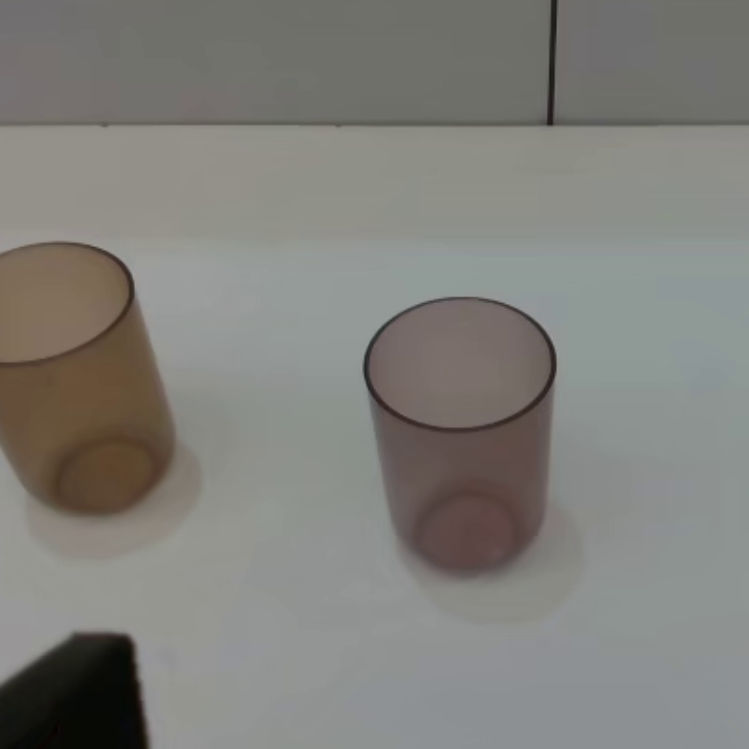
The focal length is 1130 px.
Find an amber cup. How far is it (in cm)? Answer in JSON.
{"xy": [62, 378], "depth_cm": 39.9}
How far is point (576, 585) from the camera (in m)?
0.443
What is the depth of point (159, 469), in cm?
46.3
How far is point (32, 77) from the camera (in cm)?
63.3
